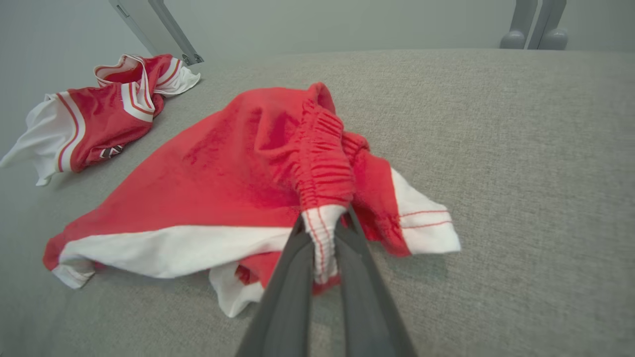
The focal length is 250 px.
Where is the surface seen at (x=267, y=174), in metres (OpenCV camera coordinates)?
(-0.027, -0.002, 0.131)

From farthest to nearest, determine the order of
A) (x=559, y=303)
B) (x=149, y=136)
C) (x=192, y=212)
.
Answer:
(x=149, y=136) → (x=192, y=212) → (x=559, y=303)

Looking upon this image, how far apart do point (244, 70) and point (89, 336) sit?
35.1cm

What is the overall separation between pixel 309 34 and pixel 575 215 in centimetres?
68.7

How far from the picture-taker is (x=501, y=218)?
135 mm

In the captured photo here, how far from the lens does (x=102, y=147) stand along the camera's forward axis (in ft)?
0.990

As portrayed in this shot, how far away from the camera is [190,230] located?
0.147 m

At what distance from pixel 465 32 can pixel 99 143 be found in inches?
25.89

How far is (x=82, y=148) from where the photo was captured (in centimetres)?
29.9

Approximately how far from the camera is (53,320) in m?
0.204

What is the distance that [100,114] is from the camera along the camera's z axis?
31.5cm

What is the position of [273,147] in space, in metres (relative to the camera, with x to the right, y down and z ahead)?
(-0.024, -0.017, 0.133)

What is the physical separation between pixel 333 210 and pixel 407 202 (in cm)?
3.9

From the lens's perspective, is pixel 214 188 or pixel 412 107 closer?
pixel 214 188

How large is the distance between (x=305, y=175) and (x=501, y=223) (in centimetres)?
11.4

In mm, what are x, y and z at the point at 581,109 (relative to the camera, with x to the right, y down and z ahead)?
(186, -48, 164)

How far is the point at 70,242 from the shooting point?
0.603 ft

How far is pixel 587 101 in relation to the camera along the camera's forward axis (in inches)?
6.60

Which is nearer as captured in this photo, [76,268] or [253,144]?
[253,144]

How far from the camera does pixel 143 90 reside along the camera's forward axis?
347 millimetres

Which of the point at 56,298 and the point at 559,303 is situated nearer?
the point at 559,303

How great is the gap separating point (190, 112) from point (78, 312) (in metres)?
0.243

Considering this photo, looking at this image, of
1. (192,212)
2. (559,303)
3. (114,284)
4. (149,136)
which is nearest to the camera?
(559,303)
